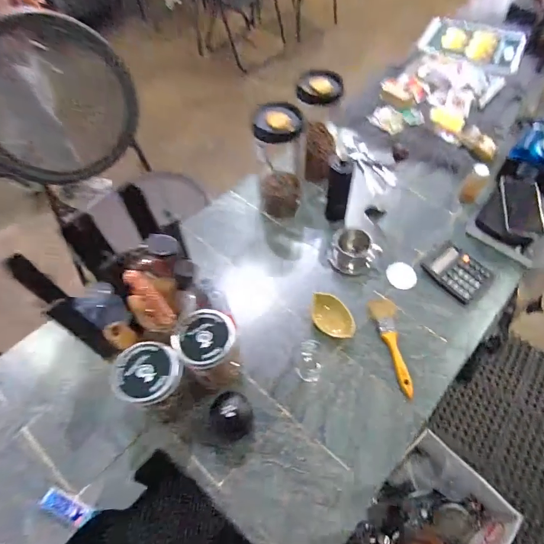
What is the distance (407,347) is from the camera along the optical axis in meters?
0.688

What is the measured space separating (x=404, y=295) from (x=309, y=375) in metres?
0.255

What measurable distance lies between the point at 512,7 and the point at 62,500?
1.932 m

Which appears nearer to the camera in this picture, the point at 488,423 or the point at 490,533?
the point at 490,533

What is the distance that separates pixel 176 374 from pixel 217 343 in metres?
0.071

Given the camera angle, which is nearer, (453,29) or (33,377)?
(33,377)

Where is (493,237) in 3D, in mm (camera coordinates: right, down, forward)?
(489, -75, 797)

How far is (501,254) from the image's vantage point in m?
0.780

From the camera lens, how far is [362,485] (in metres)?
0.571

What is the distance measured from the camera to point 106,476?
60.6 cm

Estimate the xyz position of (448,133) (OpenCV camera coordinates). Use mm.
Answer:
(485, -377, 1006)

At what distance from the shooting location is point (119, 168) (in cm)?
130.0

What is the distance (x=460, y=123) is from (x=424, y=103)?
0.131 m

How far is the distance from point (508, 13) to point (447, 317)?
1332 mm

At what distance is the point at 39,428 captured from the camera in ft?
2.110

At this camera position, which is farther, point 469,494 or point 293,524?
point 469,494

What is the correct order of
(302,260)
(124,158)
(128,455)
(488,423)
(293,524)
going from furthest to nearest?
(488,423) > (124,158) > (302,260) > (128,455) > (293,524)

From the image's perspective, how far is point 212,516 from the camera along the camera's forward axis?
54.5cm

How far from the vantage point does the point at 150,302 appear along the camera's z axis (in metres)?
0.574

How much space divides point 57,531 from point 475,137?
1198 millimetres

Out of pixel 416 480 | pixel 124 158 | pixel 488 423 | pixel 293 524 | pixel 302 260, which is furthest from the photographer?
pixel 488 423

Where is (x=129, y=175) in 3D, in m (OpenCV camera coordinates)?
(-0.471, -0.321, 1.320)

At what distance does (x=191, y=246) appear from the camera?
845mm
